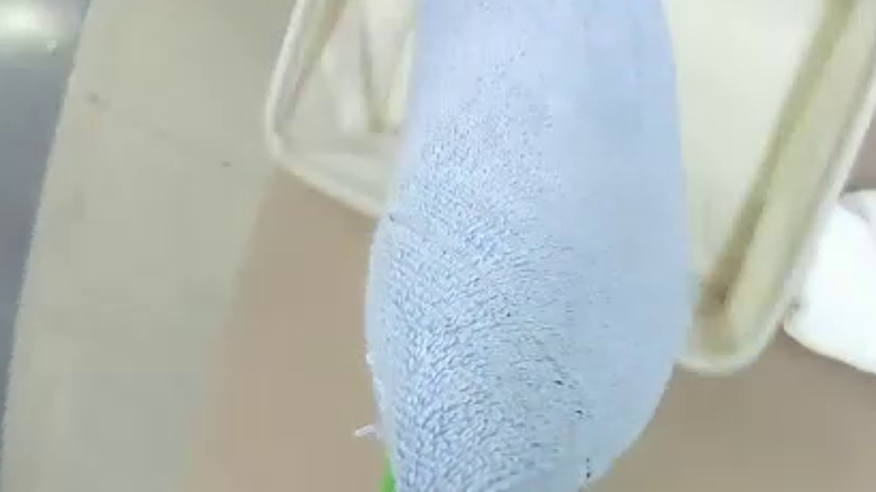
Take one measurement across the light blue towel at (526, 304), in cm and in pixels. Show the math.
True size ~ 6.4 cm
Edge pixels: (367, 304), (690, 304)
Size in pixels = 690 - 367 = 323 px
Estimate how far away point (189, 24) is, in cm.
152.1
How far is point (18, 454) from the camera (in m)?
2.034
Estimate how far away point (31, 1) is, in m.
1.675
